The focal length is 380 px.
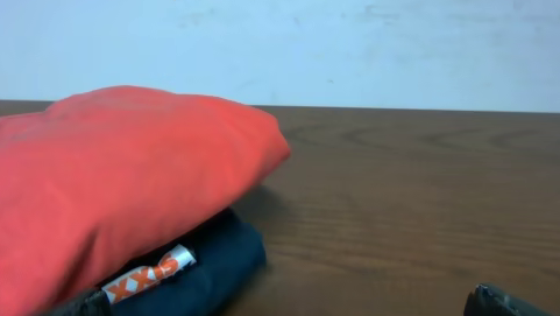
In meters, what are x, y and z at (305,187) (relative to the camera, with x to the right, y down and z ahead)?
(0.029, 0.033, 0.423)

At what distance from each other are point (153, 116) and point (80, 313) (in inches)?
7.03

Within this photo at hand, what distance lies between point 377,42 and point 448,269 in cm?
36.0

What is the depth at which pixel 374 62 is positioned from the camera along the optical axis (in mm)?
574

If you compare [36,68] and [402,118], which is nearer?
[402,118]

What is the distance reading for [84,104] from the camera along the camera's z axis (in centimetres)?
27.2

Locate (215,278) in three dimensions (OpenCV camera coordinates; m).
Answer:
(-0.043, 0.080, 0.251)

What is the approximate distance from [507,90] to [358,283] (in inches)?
17.60

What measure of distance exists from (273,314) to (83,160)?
0.171 meters

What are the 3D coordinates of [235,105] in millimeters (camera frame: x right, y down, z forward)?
(-31, -37, 269)

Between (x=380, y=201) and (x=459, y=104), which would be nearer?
(x=380, y=201)

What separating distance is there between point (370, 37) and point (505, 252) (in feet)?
1.156

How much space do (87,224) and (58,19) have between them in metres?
0.536

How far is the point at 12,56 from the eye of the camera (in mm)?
633

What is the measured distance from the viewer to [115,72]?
0.627 metres

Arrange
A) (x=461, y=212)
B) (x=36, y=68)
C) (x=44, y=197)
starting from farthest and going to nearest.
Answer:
(x=36, y=68) > (x=461, y=212) > (x=44, y=197)

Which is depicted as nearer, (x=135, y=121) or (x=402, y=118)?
(x=135, y=121)

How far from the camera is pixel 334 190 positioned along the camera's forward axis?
1.369ft

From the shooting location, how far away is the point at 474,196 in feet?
1.320

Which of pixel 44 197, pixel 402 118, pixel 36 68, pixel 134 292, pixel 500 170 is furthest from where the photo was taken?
pixel 36 68

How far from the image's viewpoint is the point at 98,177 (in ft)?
0.662

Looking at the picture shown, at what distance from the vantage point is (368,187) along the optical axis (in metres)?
0.421

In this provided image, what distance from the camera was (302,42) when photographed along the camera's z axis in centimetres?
57.1
